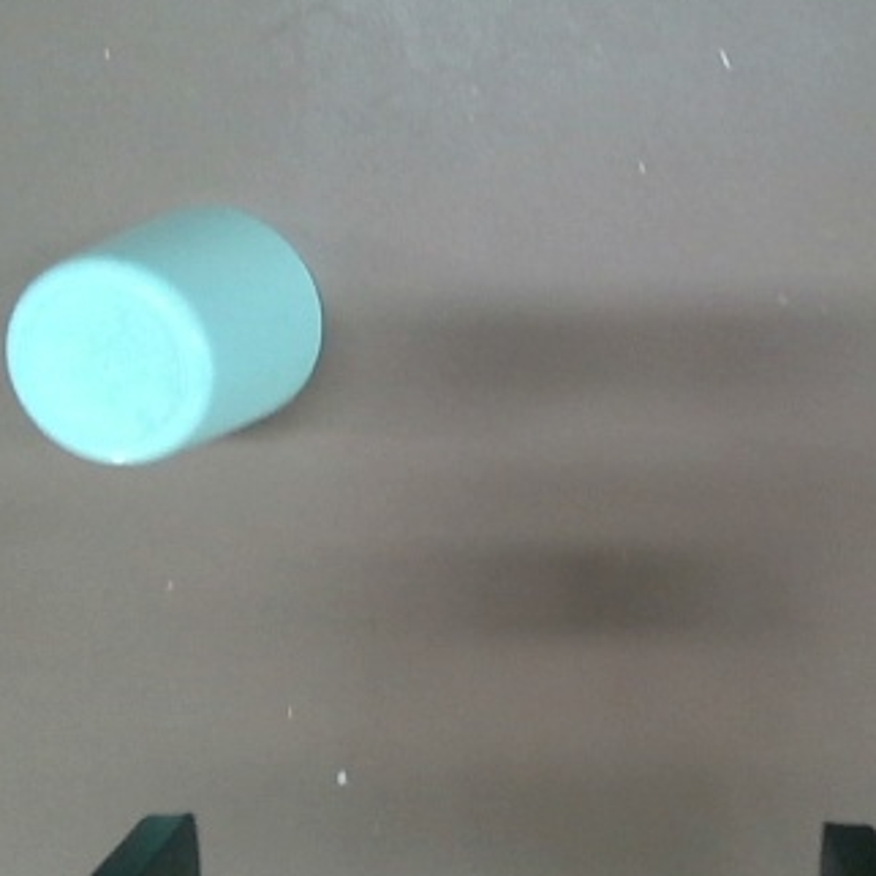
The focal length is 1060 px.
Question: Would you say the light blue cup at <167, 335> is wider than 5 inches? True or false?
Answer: false

